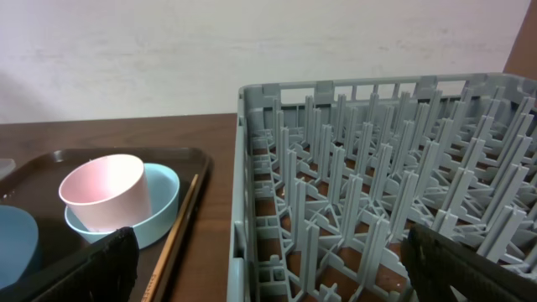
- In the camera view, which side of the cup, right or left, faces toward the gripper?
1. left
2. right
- 2
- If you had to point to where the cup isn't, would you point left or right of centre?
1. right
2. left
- 1
